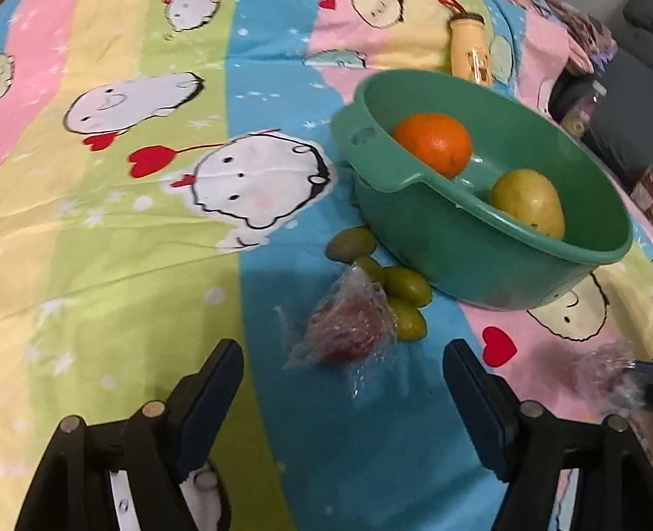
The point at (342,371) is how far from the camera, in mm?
142 mm.
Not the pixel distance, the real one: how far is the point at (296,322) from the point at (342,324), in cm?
3.0 cm.
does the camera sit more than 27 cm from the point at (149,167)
No.
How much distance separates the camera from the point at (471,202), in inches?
4.5 in.
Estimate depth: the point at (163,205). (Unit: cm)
18.7 cm.
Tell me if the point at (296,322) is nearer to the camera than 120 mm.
No.
